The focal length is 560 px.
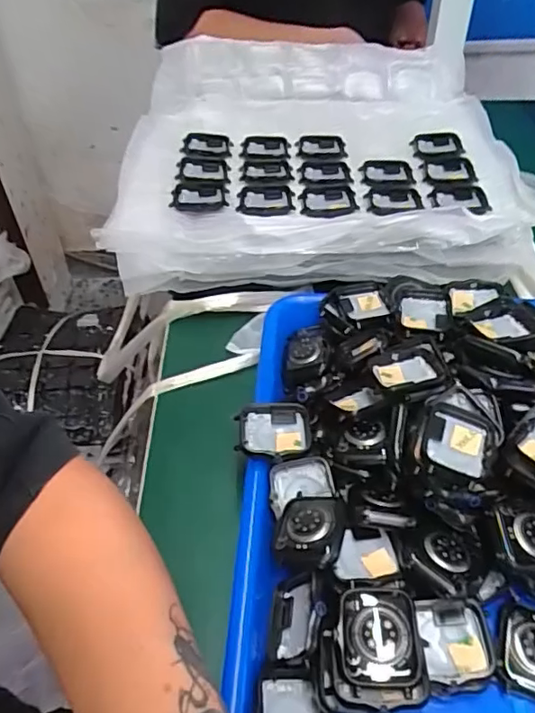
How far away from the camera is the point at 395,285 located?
423 mm

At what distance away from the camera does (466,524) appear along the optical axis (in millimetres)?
302

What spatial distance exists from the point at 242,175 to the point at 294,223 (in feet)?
0.31

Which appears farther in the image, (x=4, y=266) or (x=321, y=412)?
(x=4, y=266)

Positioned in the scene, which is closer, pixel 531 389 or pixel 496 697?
pixel 496 697

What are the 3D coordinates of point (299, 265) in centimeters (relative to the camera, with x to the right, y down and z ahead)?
(2.6, -7.5, 46.1)

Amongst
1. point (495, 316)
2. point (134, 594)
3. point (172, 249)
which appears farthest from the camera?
point (172, 249)

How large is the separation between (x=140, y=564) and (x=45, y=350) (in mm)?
963

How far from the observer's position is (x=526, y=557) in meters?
0.29

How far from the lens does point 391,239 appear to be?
44.2 centimetres

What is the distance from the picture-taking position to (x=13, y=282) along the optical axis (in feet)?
4.40

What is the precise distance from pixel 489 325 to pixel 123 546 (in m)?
0.27

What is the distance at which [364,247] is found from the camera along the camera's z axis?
1.472ft

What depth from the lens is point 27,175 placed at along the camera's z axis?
5.095 ft

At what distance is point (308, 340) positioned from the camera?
0.42m

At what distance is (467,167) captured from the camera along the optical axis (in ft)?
1.66

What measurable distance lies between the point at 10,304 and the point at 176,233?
39.04 inches

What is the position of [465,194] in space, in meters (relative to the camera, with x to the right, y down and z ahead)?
(0.169, -0.139, 0.481)

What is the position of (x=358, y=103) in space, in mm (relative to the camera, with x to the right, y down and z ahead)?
(102, -281, 625)

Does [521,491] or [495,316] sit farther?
[495,316]

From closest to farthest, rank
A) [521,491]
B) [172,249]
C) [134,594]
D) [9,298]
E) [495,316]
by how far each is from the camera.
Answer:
[134,594], [521,491], [495,316], [172,249], [9,298]

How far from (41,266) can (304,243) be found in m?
1.27

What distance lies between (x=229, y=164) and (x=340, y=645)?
429 millimetres
